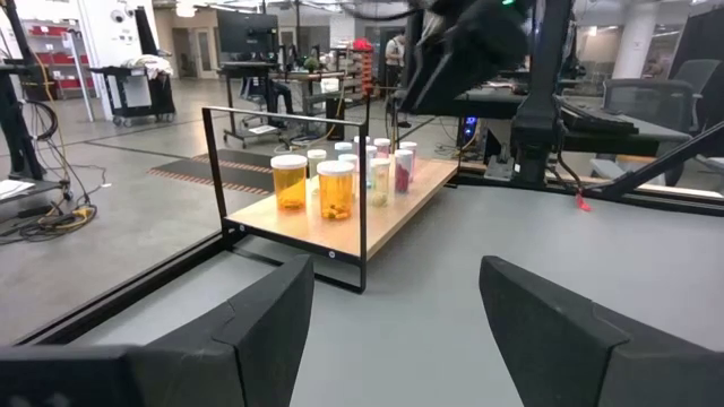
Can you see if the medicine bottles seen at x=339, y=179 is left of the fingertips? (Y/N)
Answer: Y
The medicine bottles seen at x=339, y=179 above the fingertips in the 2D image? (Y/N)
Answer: Y
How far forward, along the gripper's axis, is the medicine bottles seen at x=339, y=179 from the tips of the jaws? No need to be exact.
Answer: ~33 centimeters
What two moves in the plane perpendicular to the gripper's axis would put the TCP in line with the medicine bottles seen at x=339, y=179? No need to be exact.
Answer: 4 centimeters to the left and 6 centimeters down
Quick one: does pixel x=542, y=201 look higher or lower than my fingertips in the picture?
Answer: higher
